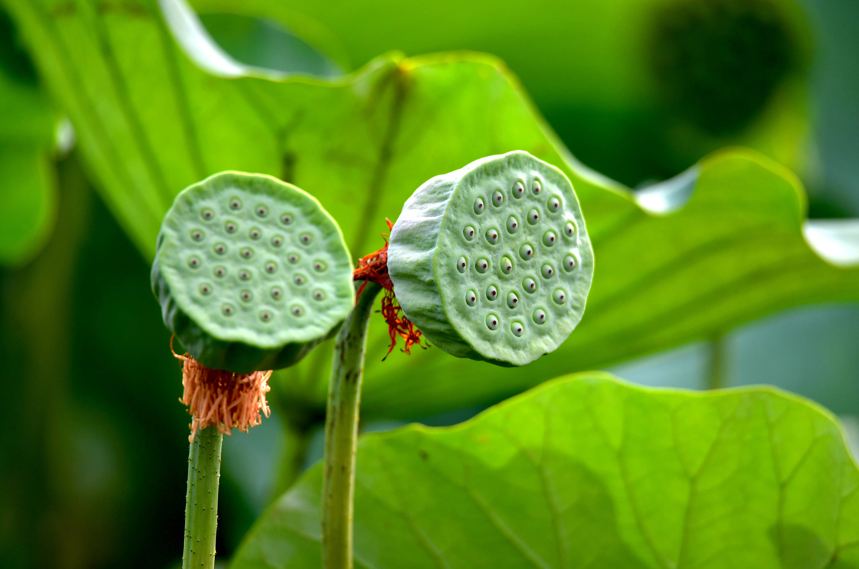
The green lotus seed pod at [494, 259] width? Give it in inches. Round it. 4 in
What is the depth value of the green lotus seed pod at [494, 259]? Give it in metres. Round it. 0.43 m
